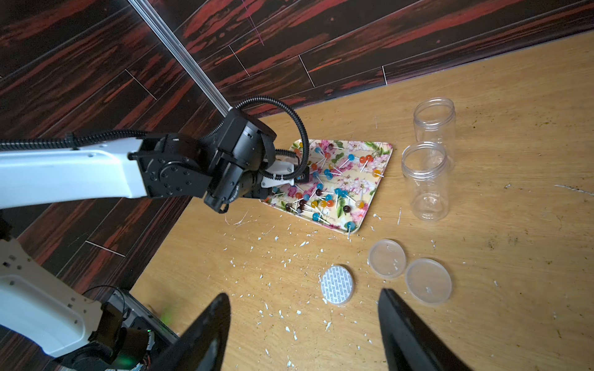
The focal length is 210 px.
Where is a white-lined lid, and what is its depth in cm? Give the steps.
Pixel: (337, 284)
Edge pixels: (320, 285), (353, 285)
Size in the image = 353 - 320 = 33 px
Actual size ≈ 5.3 cm
Depth = focal length * actual size / size in the image = 210 * 5.3 / 33 = 33.7 cm
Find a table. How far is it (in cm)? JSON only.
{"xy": [514, 257], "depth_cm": 25.9}
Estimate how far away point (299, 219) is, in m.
0.461
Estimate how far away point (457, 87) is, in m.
0.459
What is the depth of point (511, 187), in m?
0.303
